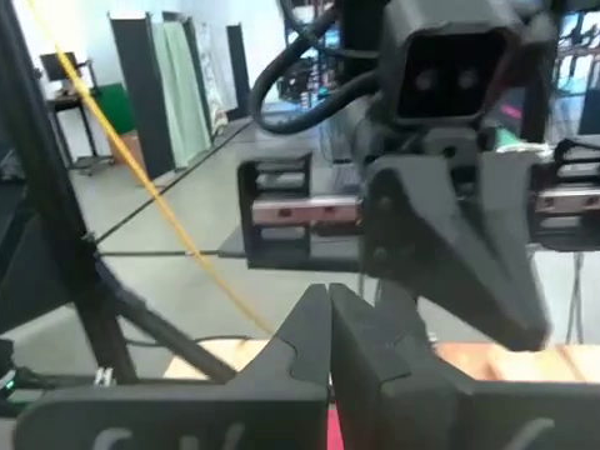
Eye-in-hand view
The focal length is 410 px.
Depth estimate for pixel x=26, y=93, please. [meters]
About 0.38m
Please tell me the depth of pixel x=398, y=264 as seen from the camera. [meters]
About 0.16m
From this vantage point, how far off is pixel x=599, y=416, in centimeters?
About 4cm
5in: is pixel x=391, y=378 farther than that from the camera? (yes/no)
No
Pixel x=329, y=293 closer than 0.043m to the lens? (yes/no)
No
